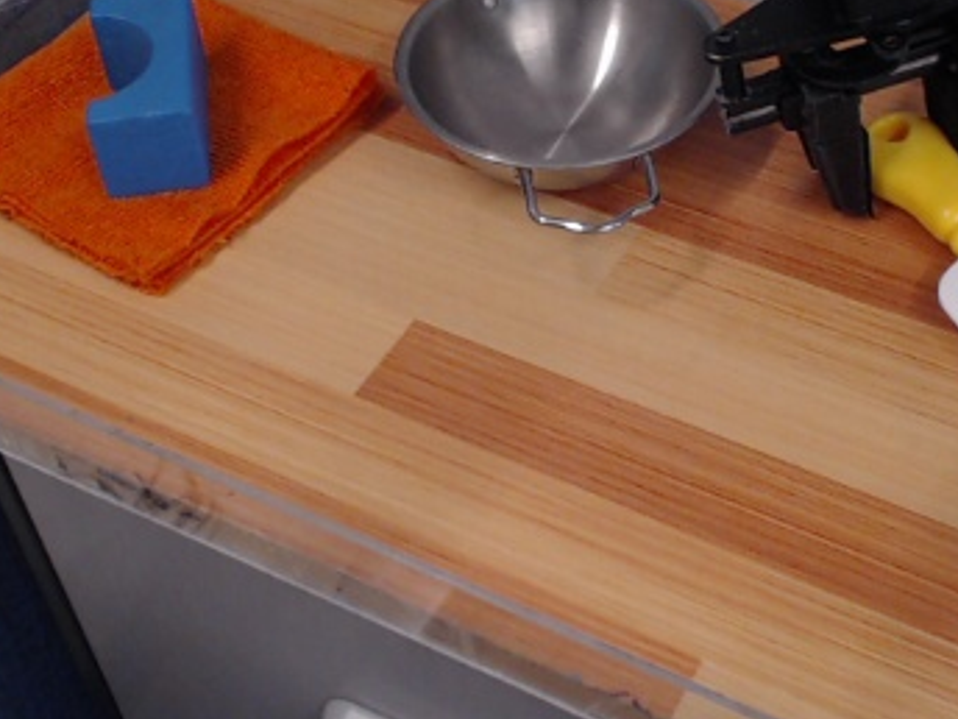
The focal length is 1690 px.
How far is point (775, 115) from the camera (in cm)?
46.5
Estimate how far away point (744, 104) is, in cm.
46.0
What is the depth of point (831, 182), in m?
0.477
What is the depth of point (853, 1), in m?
0.440
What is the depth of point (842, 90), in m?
0.456
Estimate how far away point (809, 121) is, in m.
0.459
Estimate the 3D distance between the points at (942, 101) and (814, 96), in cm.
6.3
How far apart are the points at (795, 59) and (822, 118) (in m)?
0.018
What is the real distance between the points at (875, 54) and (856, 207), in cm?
4.7
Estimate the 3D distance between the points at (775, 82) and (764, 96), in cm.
0.6
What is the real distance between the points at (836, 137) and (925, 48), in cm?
3.5
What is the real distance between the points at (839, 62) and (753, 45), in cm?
3.0
